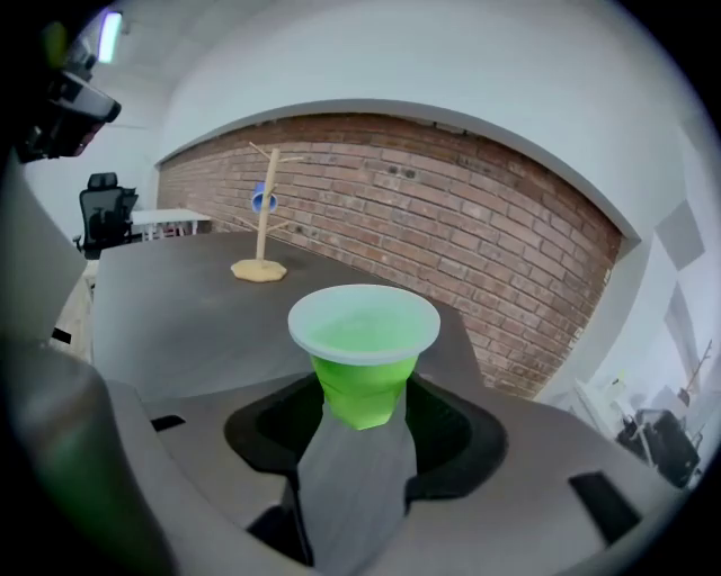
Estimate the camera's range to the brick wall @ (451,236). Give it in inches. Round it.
24
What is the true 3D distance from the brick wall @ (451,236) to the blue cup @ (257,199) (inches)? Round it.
27
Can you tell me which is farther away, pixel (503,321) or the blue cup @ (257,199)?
pixel (503,321)
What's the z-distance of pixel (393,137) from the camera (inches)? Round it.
22
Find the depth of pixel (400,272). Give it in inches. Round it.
29
